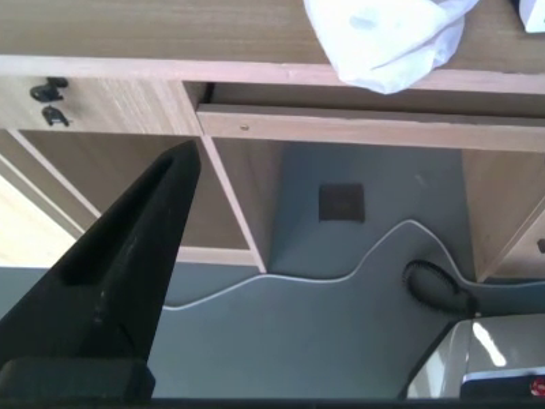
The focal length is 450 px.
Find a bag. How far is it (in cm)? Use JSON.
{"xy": [388, 25], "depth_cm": 35.4}
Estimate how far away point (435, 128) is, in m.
0.52
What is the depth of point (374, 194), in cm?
111.4
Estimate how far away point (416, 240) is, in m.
1.05
